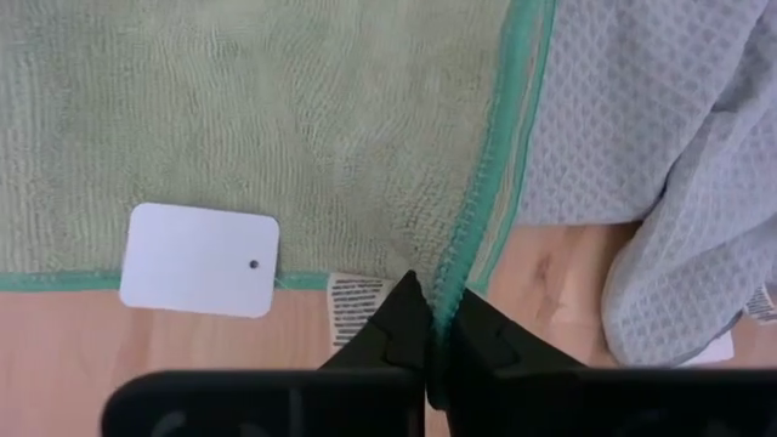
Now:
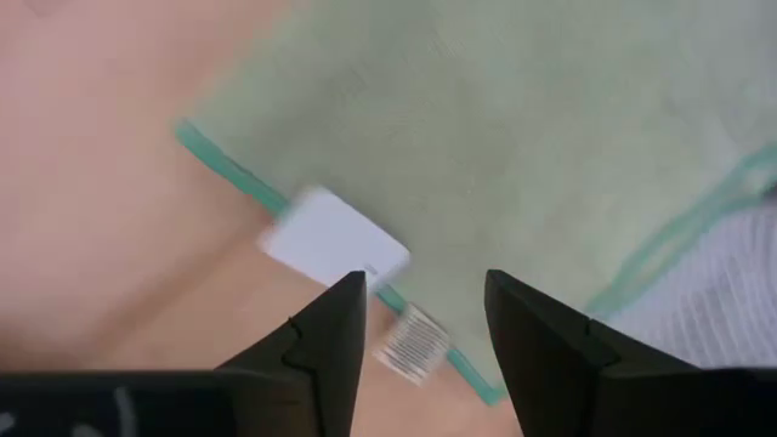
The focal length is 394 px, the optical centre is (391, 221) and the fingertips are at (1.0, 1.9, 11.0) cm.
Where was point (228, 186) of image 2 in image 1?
[67, 294]
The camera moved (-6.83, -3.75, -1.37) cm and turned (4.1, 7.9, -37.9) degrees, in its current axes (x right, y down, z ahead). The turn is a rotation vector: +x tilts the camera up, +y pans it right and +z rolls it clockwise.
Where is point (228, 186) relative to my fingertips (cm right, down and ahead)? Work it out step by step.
In image 1: (67, 294)
Lens distortion: small
Corrected for the turn = (67, 294) rotated by (-4.1, -7.9, 37.9) degrees = (-13, 70)
Disparity in x = -13 - 228 = -241 px
Pixels from centre = -13 - 391 = -404 px
Depth = (focal length · move right - pixels from centre · move ahead) / disparity = (394 · (-6.83) - (-404) · (-1.37)) / (-241) = (-2691.02 - 553.48) / (-241) = -3244.5 / (-241) = 13.5 cm
Right of the camera = (x - centre x) · depth / focal length = (228 - 391) · 13.5 / 394 = -5.6 cm
Down from the camera = (y - centre y) · depth / focal length = (186 - 221) · 13.5 / 394 = -1.2 cm
Offset = (right, down, depth) - fingertips = (-5.6, -1.2, 13.5) - (1.0, 1.9, 11.0) = (-6.6, -3.1, 2.5) cm
Between the fingers? no
